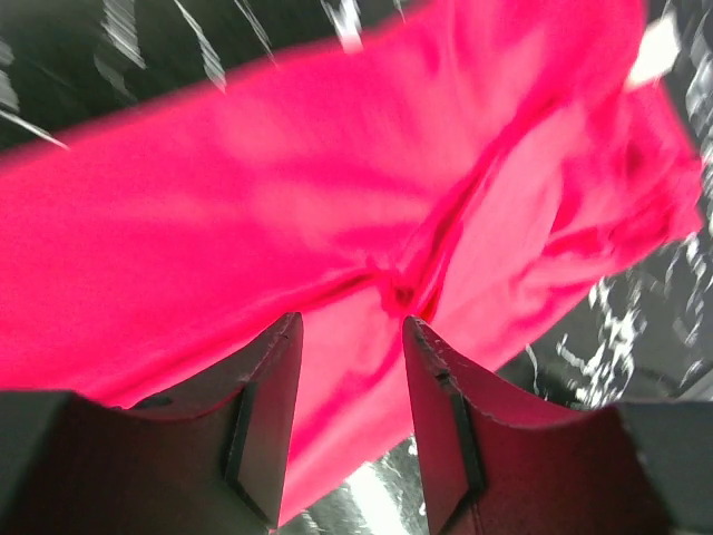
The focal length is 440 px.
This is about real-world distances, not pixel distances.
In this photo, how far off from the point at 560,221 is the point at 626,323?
0.430ft

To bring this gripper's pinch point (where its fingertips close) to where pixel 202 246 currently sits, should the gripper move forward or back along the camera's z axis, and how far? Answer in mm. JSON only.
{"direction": "forward", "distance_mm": 47}

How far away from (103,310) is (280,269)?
7.9cm

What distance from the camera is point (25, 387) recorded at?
0.591 ft

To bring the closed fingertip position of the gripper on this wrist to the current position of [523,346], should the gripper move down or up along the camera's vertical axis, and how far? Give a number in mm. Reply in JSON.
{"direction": "down", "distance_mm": 30}

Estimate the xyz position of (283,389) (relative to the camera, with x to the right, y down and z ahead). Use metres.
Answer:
(-0.021, 0.032, 0.119)

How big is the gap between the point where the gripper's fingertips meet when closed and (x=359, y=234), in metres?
0.086

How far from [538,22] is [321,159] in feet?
0.462

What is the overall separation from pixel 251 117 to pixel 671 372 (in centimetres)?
40.3

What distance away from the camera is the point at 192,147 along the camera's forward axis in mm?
186

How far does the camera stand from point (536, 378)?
0.309 m

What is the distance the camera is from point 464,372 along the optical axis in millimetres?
95

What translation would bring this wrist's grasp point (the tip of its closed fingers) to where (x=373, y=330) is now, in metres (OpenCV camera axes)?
(0.011, 0.013, 0.093)

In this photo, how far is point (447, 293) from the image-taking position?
0.243 m

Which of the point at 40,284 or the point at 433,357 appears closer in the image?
the point at 433,357

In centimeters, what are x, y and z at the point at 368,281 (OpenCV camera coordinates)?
(0.5, 0.5, 23.2)

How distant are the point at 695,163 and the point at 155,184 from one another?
0.366m

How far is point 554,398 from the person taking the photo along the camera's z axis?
1.051 ft

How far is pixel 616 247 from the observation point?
29.3cm

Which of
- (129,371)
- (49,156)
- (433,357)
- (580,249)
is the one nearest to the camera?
(433,357)

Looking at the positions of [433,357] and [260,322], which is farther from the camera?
[260,322]

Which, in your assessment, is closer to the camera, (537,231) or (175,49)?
(175,49)

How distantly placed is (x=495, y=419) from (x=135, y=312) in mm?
174

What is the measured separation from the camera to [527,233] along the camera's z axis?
0.841 feet

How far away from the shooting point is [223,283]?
204mm

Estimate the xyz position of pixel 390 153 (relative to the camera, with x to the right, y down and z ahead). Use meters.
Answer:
(0.017, -0.061, 0.226)

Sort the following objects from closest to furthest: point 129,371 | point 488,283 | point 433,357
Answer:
1. point 433,357
2. point 129,371
3. point 488,283
